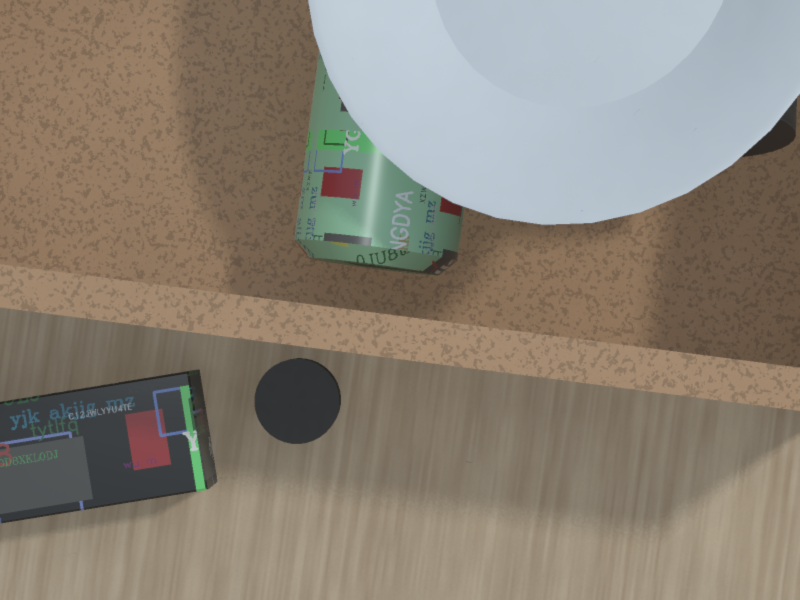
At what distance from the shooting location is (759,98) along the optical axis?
52.8 cm

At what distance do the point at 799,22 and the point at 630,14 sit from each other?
59 mm

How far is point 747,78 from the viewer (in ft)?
1.75

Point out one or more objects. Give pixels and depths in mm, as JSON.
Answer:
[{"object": "cap", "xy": [297, 400], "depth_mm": 644}]

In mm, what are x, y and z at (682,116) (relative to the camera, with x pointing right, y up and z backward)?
(91, 59, -544)

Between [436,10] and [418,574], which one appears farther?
[418,574]

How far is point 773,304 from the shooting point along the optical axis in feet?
2.17

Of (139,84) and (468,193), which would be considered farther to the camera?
(139,84)

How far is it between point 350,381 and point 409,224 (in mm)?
88

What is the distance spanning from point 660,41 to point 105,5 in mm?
230

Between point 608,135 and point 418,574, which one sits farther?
point 418,574

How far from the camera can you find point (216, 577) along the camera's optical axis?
66.1 cm

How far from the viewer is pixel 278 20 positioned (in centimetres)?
66.2

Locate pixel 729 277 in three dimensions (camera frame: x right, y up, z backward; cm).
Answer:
(12.9, 0.9, -66.0)

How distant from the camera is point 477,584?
0.66 metres

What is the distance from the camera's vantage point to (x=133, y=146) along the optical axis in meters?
0.66

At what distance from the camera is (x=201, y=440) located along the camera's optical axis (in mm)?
632

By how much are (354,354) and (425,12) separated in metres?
0.15
